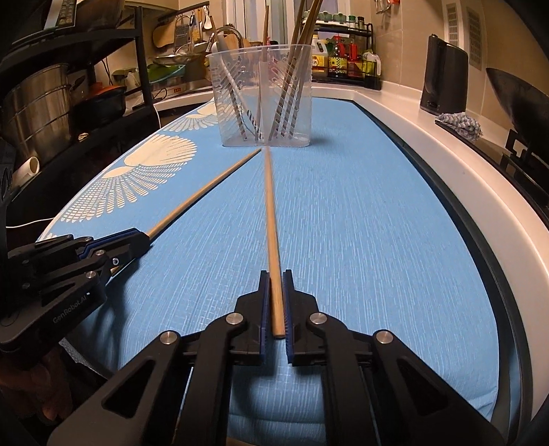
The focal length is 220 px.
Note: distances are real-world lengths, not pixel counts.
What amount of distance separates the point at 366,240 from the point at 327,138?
0.231 m

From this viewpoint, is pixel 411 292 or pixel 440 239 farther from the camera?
pixel 440 239

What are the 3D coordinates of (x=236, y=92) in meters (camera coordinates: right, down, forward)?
(-0.054, -0.187, 0.264)

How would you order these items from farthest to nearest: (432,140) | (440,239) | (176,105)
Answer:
(176,105) > (432,140) > (440,239)

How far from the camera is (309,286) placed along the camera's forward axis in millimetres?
127

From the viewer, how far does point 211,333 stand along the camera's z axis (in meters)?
0.068

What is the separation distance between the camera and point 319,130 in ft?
1.176

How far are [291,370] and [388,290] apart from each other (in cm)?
7.8

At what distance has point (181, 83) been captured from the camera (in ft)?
3.378

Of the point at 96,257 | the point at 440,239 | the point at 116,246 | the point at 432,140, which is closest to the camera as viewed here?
the point at 96,257

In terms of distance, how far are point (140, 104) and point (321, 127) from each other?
0.882 meters

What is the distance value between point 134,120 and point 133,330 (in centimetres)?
85.3

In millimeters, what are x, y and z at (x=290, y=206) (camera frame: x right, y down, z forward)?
(14, -14, 187)

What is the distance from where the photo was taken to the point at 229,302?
0.117 m

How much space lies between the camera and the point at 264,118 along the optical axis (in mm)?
285

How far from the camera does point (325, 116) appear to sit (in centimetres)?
43.8

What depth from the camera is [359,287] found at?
124 mm

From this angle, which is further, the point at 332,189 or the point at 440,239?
the point at 332,189

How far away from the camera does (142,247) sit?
5.69 inches

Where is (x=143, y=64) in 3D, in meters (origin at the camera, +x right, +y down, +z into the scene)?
(-0.525, -0.636, 0.555)

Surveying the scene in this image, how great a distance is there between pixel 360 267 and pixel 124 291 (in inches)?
6.59

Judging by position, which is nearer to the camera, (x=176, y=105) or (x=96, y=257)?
(x=96, y=257)

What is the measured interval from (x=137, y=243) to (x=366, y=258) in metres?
0.171
